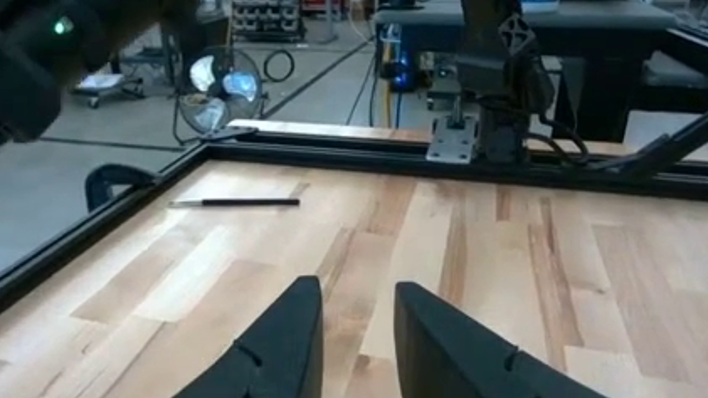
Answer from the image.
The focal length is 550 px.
Q1. How far is the black frame rail at column 34, row 261 from me, looking through this camera?
A1. 429 mm

Q2. distance between the spot at pixel column 668, row 202 and the black frame rail at column 34, row 261?
A2. 609 mm

Q3. Tell me the distance from the camera to the spot at pixel column 212, row 296.
A3. 418 mm

Q4. From the camera's point of view, is the spot at pixel column 458, row 182 or the spot at pixel column 155, row 301 farther away?
A4. the spot at pixel column 458, row 182

Q5. In the actual world, the spot at pixel column 212, row 296 is how far from the spot at pixel column 103, row 324?
A5. 82 mm

Q6. How far back from the lens is the spot at pixel column 407, row 19?
A6. 936 mm

Q7. The spot at pixel column 407, row 19 is how far from the spot at pixel column 458, row 182?
A7. 417 mm

Q8. Is the spot at pixel column 668, row 202 located more distant from the camera compared to the spot at pixel column 434, row 262?
A8. yes

